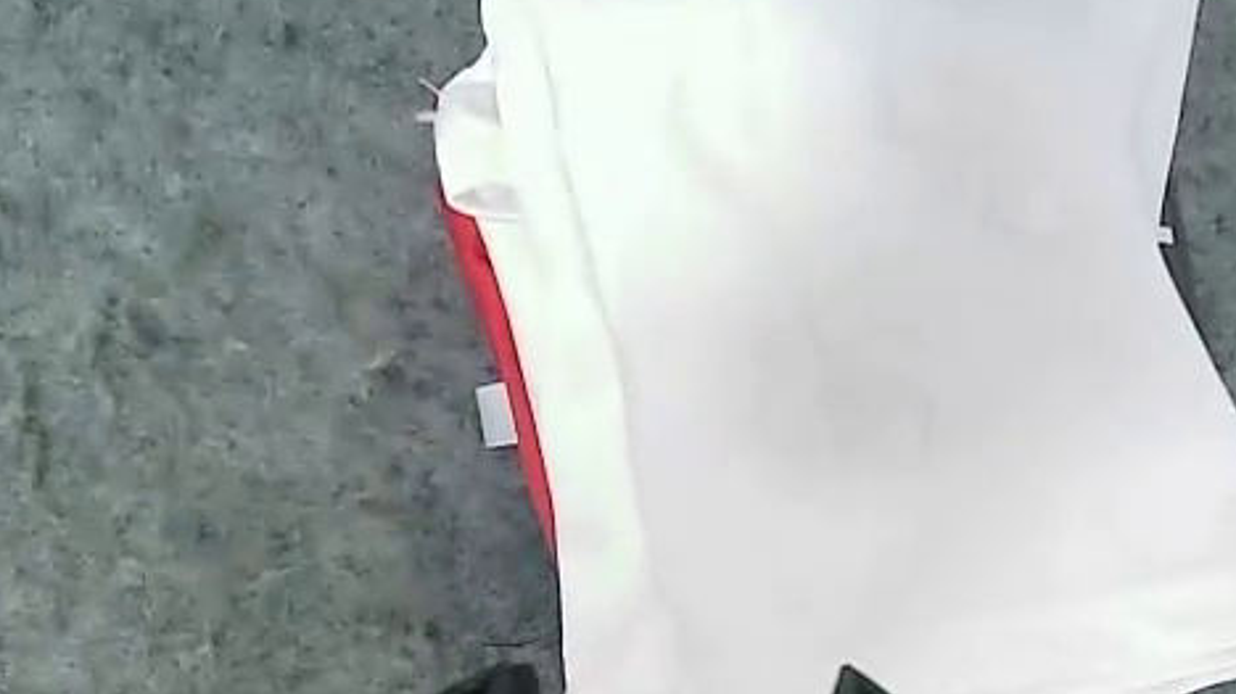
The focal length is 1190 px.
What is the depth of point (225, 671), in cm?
27.8
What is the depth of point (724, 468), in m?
0.219
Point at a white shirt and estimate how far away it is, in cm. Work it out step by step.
Location: (867, 325)
Opposite edges: (537, 424), (1192, 320)
Size in pixels = √((1192 - 537)² + (424 - 320)²) = 663 px
Physical size ≈ 13.3 cm
Depth = focal length × physical size / size in pixels = 1190 × 13.3 / 663 = 23.9 cm
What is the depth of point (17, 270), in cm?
27.0
